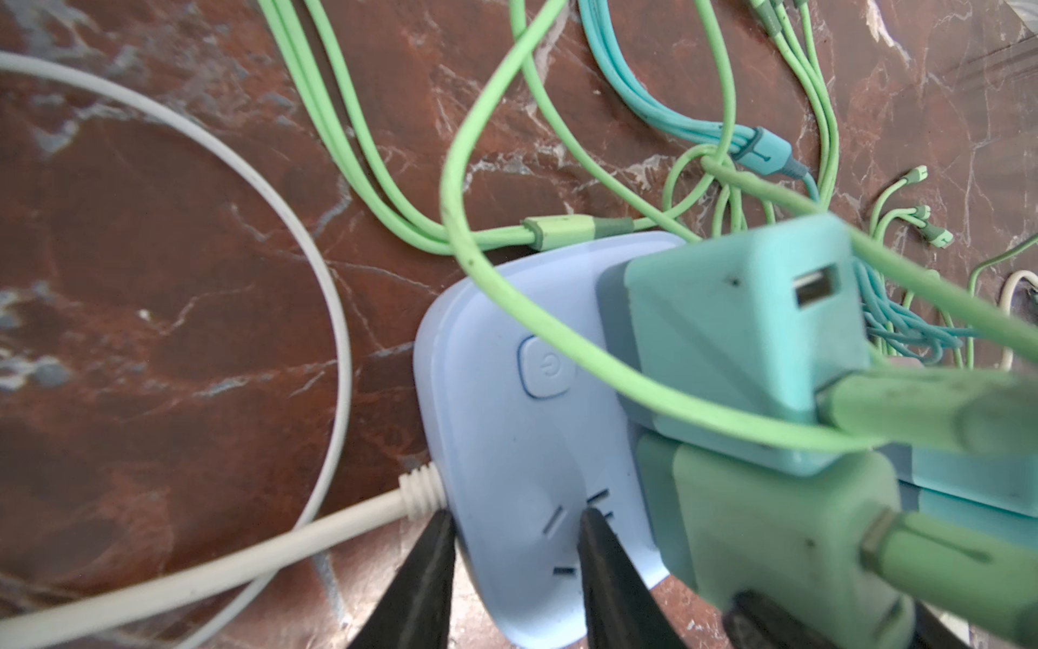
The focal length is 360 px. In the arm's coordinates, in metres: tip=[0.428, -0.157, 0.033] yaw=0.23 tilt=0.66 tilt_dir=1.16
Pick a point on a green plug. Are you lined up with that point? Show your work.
Green plug: at (774, 534)
Going straight down, the gripper lands at: (513, 533)
Error right in the image ≈ 0.034 m
Error up in the image ≈ 0.013 m
Image right, in the arm's axes = (cos(yaw), sin(yaw)) = (cos(0.23), sin(0.23)) = (0.974, 0.228)
Image up, in the arm's axes = (-sin(yaw), cos(yaw)) = (-0.228, 0.974)
Move = error right * image right + error up * image up = 0.034 * (0.974, 0.228) + 0.013 * (-0.228, 0.974) = (0.030, 0.020) m
Target = tip + move = (0.428, -0.157) + (0.030, 0.020) = (0.458, -0.137) m
Distance to move = sqrt(0.030^2 + 0.020^2) = 0.036 m
Lined up (within 0.02 m)? 0.036 >= 0.02, so no
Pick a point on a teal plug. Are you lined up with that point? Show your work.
Teal plug: at (741, 326)
Going straight down, the gripper lands at: (513, 533)
Error right in the image ≈ 0.025 m
Error up in the image ≈ 0.049 m
Image right, in the arm's axes = (cos(yaw), sin(yaw)) = (cos(0.23), sin(0.23)) = (0.974, 0.228)
Image up, in the arm's axes = (-sin(yaw), cos(yaw)) = (-0.228, 0.974)
Move = error right * image right + error up * image up = 0.025 * (0.974, 0.228) + 0.049 * (-0.228, 0.974) = (0.013, 0.053) m
Target = tip + move = (0.428, -0.157) + (0.013, 0.053) = (0.441, -0.104) m
Distance to move = sqrt(0.013^2 + 0.053^2) = 0.055 m
Lined up (within 0.02 m)? 0.055 >= 0.02, so no
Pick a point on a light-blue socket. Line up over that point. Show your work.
Light-blue socket: at (493, 404)
Going straight down, the gripper lands at: (513, 533)
Error right in the image ≈ -0.008 m
Error up in the image ≈ 0.033 m
Image right, in the arm's axes = (cos(yaw), sin(yaw)) = (cos(0.23), sin(0.23)) = (0.974, 0.228)
Image up, in the arm's axes = (-sin(yaw), cos(yaw)) = (-0.228, 0.974)
Move = error right * image right + error up * image up = -0.008 * (0.974, 0.228) + 0.033 * (-0.228, 0.974) = (-0.015, 0.030) m
Target = tip + move = (0.428, -0.157) + (-0.015, 0.030) = (0.413, -0.127) m
Distance to move = sqrt((-0.015)^2 + 0.030^2) = 0.034 m
Lined up to begin with (within 0.02 m)? 0.034 >= 0.02, so no
